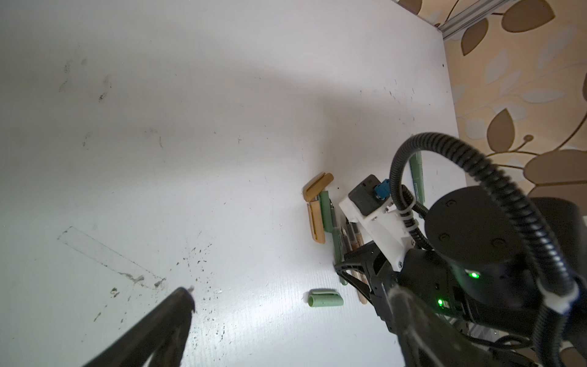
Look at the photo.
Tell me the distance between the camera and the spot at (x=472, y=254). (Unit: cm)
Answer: 12.5cm
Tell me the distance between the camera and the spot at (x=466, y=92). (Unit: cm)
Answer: 63.1cm
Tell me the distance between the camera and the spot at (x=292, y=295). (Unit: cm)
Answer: 26.6cm
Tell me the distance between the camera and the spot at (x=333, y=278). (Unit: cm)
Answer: 30.5cm
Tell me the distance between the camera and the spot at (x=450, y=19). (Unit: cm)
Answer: 61.2cm
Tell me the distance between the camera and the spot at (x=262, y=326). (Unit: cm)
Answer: 24.2cm
